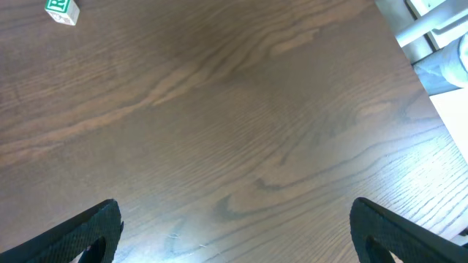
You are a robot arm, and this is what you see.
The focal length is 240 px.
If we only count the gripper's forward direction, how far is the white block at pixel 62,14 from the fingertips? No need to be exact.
12 in
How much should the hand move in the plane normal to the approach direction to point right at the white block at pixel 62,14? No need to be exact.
left 10 in; up 3 in
